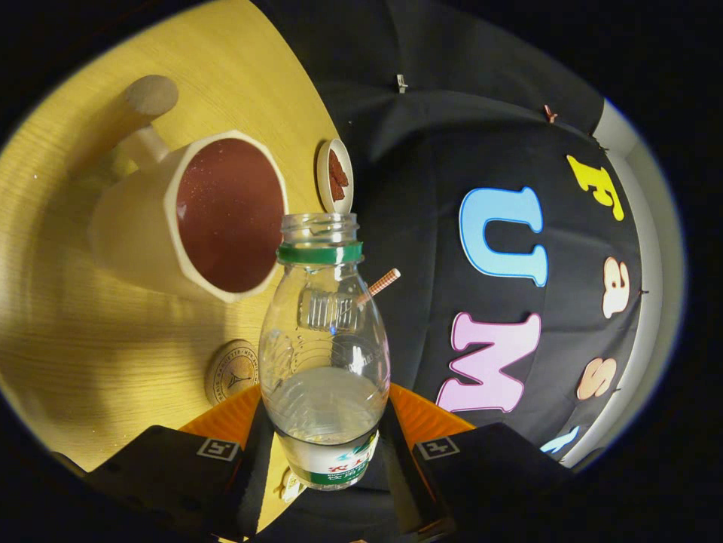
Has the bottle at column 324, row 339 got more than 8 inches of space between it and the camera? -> No
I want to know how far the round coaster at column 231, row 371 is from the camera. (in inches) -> 7.8 inches, roughly.
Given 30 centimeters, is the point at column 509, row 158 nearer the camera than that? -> No
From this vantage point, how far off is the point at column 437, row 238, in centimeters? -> The depth is 68.3 centimeters.
